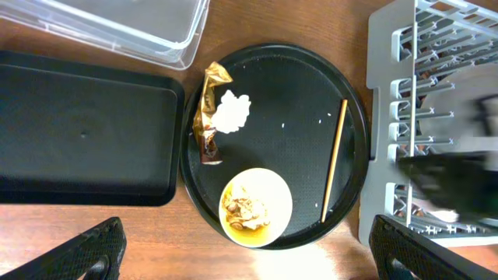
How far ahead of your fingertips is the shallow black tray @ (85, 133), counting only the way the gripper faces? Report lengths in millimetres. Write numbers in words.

Two hundred sixty-one millimetres.

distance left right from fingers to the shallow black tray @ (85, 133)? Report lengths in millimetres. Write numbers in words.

Left two hundred thirty-eight millimetres.

